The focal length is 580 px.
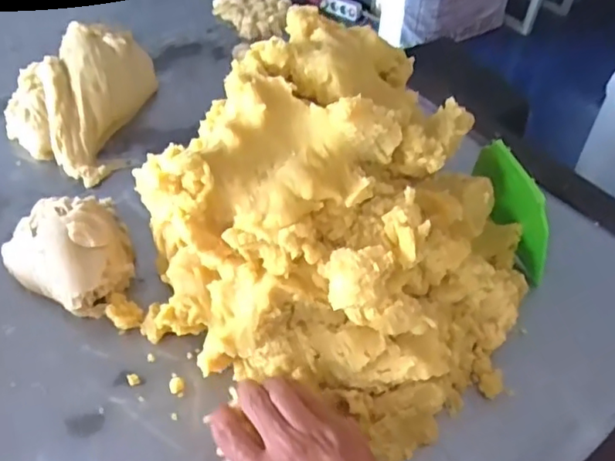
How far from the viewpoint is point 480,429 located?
1.440 ft

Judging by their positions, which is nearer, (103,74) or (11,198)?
(11,198)

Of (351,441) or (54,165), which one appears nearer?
(351,441)

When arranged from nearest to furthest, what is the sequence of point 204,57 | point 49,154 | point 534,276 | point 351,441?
point 351,441 → point 534,276 → point 49,154 → point 204,57

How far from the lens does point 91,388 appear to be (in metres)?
0.446

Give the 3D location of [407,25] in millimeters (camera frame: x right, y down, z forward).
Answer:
(342, -700, 1986)

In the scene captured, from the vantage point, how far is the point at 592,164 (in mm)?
1524

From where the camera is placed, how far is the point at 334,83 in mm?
423

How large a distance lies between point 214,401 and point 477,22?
2000mm

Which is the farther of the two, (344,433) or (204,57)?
(204,57)

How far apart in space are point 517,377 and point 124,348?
12.56 inches

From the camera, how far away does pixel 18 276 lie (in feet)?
1.620

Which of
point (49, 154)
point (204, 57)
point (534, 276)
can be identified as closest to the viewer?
point (534, 276)

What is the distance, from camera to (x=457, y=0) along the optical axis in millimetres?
1954

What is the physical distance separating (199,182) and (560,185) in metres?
0.398

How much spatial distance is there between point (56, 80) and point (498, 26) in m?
1.958

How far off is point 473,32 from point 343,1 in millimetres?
503

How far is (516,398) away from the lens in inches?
17.92

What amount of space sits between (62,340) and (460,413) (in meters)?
0.323

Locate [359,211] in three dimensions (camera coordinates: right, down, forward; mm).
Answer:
(38, -14, 420)

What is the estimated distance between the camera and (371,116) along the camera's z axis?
392 mm

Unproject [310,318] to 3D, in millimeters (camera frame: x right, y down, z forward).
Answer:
(2, 65, 429)

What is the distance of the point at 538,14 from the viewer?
86.17 inches
